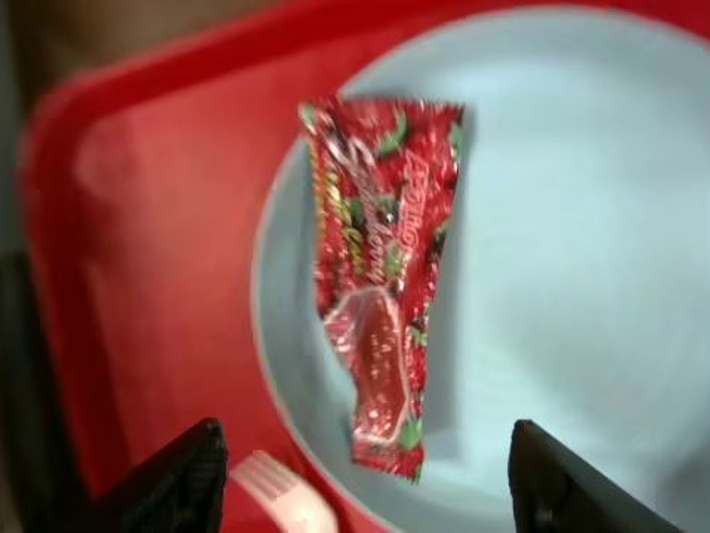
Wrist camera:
**What's the forward offset of the plate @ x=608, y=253 from the fingertips along the tool axis in inches? No need to be exact. Use a full sentence.**
Ignoring sideways offset, the plate is ahead of the fingertips along the gripper's pointing direction by 3 inches.

**What is the depth gap between the gripper fingertips and the wrapper, along the approach direction only in inches? No need to be exact. Use a full sentence.**
Ignoring sideways offset, the wrapper is ahead of the fingertips along the gripper's pointing direction by 3 inches.

**Quick one: lateral offset from the jaws to the plate in inches? No need to be exact. Use a full sentence.**
Seen from the wrist camera, the plate is offset from the fingertips by 3 inches right.

